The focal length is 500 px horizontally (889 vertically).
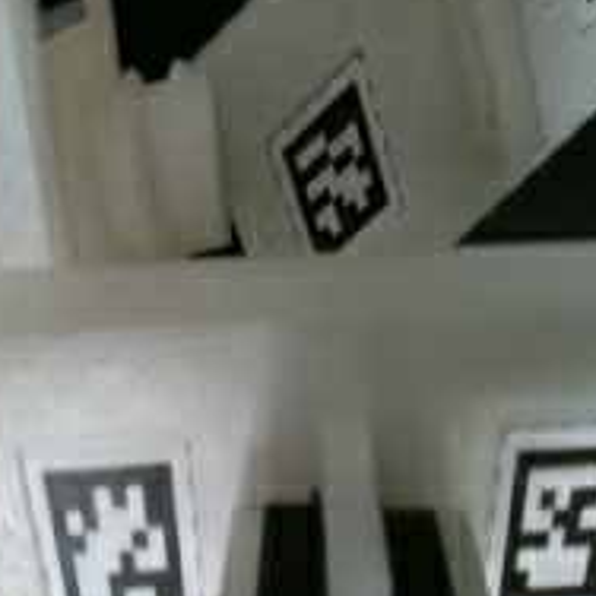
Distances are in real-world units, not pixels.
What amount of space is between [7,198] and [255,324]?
8.9 cm

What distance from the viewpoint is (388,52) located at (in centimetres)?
11.8

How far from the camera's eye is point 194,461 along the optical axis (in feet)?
0.252

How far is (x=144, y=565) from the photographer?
0.268 feet

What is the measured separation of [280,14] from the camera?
0.377ft

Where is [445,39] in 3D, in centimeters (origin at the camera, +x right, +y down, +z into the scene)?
(3.5, -3.5, 11.8)

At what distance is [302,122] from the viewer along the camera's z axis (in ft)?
0.392

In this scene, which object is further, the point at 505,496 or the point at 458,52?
the point at 458,52

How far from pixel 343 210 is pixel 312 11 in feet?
0.093

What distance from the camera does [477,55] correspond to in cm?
10.8

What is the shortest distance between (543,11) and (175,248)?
3.60 inches

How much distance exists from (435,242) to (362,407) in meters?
0.062

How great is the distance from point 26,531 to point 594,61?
0.133 meters

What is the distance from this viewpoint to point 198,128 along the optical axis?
3.75 inches

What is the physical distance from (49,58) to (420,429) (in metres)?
0.068

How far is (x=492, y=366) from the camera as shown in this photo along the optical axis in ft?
0.237

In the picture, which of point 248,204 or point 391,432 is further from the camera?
point 248,204

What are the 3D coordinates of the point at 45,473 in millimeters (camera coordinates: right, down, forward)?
(-38, 15, 77)

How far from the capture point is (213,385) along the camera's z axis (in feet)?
0.240

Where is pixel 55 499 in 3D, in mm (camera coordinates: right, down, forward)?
(-37, 17, 78)

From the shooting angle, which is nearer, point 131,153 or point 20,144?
point 131,153
